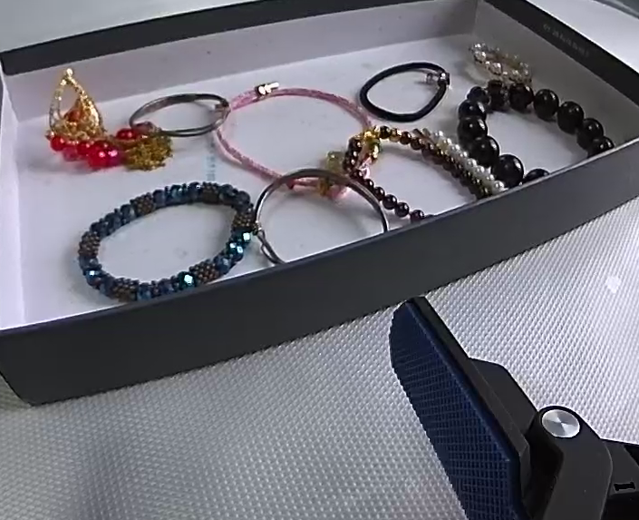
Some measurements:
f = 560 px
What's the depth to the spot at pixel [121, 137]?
9.0 in.
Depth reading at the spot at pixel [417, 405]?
4.3 in.
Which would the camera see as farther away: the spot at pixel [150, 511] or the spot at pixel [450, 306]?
The spot at pixel [450, 306].
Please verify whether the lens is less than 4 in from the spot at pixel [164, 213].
No.
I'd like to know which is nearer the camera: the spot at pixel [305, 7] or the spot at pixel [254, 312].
The spot at pixel [254, 312].
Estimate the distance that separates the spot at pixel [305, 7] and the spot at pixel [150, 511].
9.7 in.
